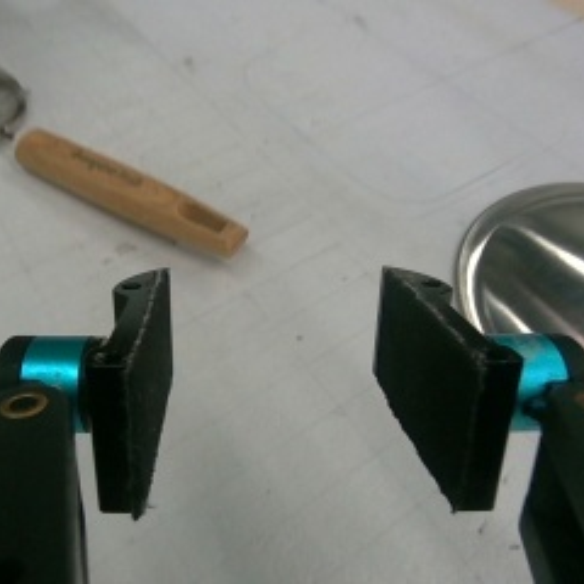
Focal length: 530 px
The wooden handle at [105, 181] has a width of 0.7 inches.
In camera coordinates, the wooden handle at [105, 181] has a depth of 8.9 inches.
